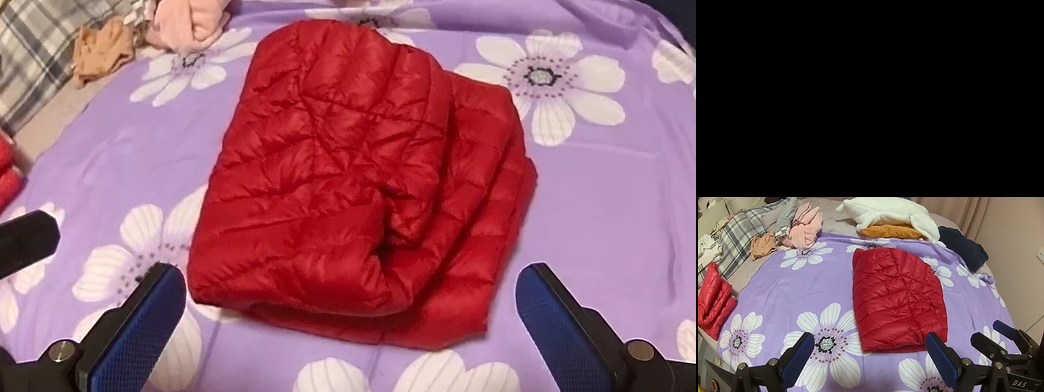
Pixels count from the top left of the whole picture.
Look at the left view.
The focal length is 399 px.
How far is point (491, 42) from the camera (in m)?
0.53
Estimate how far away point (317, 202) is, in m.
0.25
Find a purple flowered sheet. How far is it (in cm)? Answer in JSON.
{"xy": [644, 200], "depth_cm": 29.2}
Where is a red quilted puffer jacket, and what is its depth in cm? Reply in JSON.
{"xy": [362, 175], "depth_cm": 25.7}
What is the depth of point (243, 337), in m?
0.28
